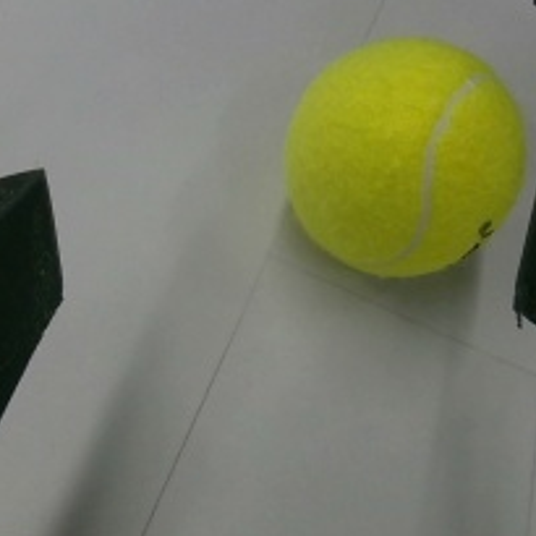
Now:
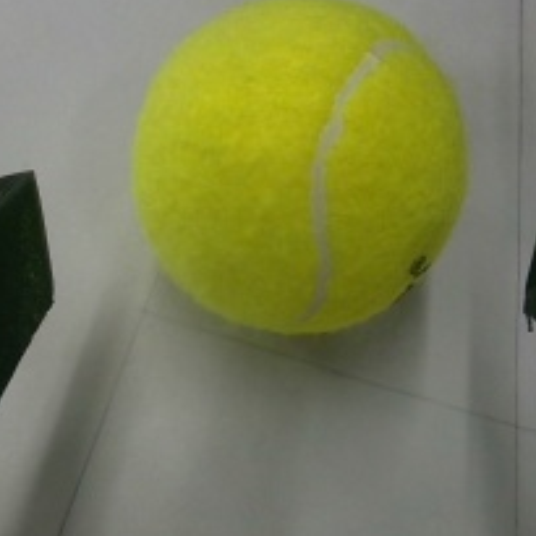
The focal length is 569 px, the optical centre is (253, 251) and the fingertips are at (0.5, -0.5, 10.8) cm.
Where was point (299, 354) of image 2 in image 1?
[381, 300]
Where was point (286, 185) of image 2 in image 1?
[409, 156]
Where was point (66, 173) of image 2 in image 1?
[214, 150]
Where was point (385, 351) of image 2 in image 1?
[446, 304]
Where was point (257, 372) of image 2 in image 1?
[347, 312]
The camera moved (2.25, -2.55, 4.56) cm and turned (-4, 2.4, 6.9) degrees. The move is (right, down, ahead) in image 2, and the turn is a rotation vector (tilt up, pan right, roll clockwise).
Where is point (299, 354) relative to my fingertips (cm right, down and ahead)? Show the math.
Same point in image 1: (381, 300)
Lens distortion: small
Corrected for the turn = (381, 300) rotated by (4, -2.4, -6.9) degrees = (358, 246)
Parallax in y = 246 - 354 = -108 px
Pixels from centre = 246 - 251 = -5 px
Depth = (focal length * move down - pixels from centre * move ahead) / parallax = (569 * (-2.55) - (-5) * 4.56) / (-108) = (-1450.95 - (-22.8)) / (-108) = -1428.15 / (-108) = 13.2 cm
Right of the camera = (x - centre x) * depth / focal length = (299 - 253) * 13.2 / 569 = 1.1 cm
Down from the camera = (y - centre y) * depth / focal length = (354 - 251) * 13.2 / 569 = 2.4 cm
From the fingertips = (right, down, depth) - fingertips = (1.1, 2.4, 13.2) - (0.5, -0.5, 10.8) = (0.6, 2.9, 2.4) cm
Is that point where the fingertips would close? no
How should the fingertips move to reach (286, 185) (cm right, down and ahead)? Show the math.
Same point in image 1: (409, 156)
Lens distortion: small
Corrected for the turn = (409, 156) rotated by (4, -2.4, -6.9) degrees = (371, 99)
Parallax in y = 99 - 185 = -86 px
Pixels from centre = 99 - 251 = -152 px
Depth = (focal length * move down - pixels from centre * move ahead) / parallax = (569 * (-2.55) - (-152) * 4.56) / (-86) = (-1450.95 - (-693.12)) / (-86) = -757.83 / (-86) = 8.8 cm
Right of the camera = (x - centre x) * depth / focal length = (286 - 253) * 8.8 / 569 = 0.5 cm
Down from the camera = (y - centre y) * depth / focal length = (185 - 251) * 8.8 / 569 = -1.0 cm
From the fingertips = (right, down, depth) - fingertips = (0.5, -1.0, 8.8) - (0.5, -0.5, 10.8) = (0.0, -0.5, -2.0) cm
Is that point where the fingertips would close? maybe
